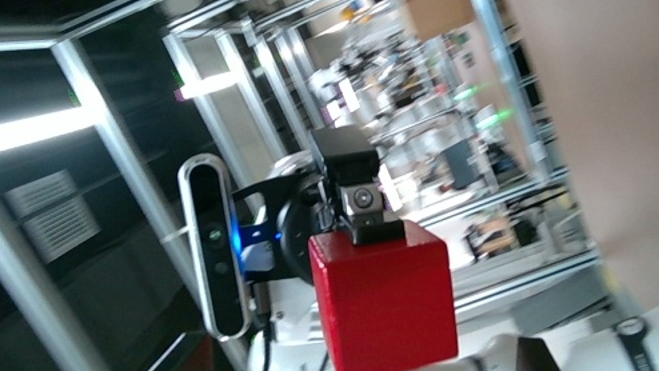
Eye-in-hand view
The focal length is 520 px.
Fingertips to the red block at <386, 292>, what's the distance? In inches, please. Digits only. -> 1.2
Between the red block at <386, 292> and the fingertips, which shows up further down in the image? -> the fingertips
